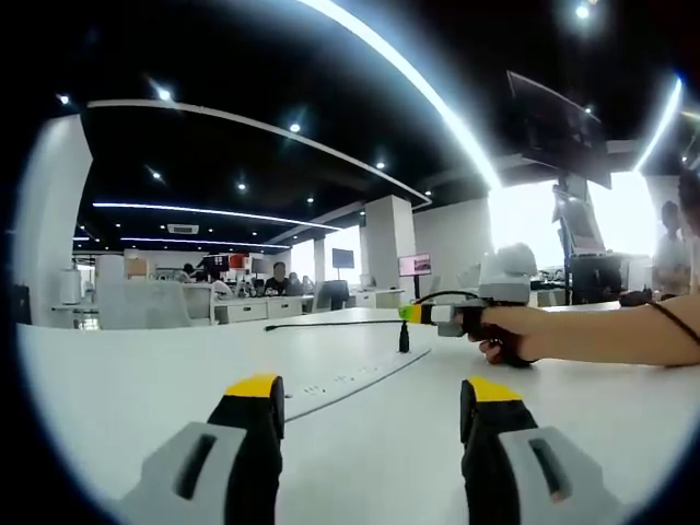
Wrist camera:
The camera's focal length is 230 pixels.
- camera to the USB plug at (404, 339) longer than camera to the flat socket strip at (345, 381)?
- yes
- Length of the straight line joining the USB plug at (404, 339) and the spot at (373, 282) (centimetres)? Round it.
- 366 centimetres
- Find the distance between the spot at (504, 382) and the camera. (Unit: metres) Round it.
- 0.20 metres
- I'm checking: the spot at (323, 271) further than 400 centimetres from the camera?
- yes
